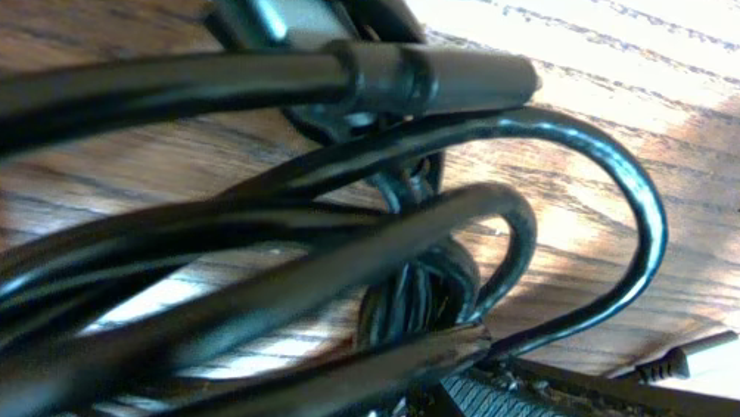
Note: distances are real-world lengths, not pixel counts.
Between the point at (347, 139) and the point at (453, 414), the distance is 0.044 m.
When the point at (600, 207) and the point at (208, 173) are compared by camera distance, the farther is the point at (600, 207).
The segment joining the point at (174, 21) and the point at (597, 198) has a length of 0.096 m.
